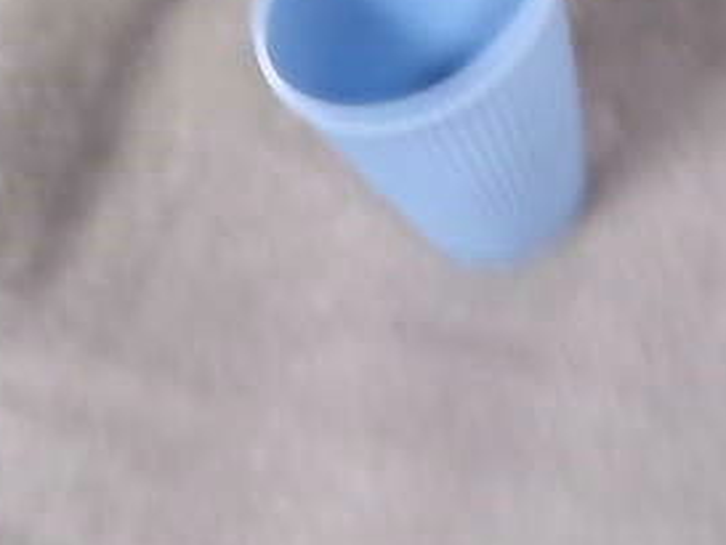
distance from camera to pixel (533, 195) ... 14.2 inches
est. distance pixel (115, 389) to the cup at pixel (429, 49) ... 6.5 inches
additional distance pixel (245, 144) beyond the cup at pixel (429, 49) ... 2.8 inches
